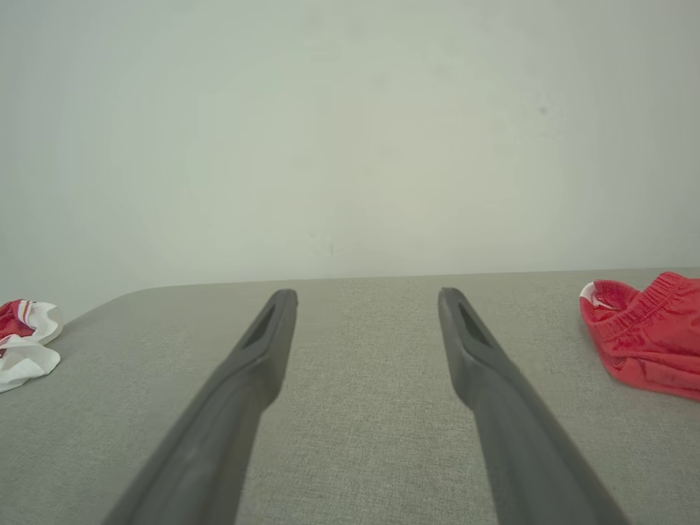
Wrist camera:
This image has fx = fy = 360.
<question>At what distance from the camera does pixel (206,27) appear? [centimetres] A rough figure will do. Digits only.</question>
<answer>63</answer>
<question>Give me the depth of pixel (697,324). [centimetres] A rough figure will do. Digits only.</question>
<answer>23</answer>
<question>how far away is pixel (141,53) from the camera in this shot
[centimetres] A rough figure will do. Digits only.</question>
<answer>68</answer>
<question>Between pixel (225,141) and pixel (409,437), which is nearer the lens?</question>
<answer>pixel (409,437)</answer>
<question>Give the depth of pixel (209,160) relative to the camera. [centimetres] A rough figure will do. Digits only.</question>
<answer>70</answer>
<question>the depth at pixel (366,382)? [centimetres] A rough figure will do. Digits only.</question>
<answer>32</answer>
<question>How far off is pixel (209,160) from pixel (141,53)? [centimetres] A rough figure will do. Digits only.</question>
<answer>21</answer>
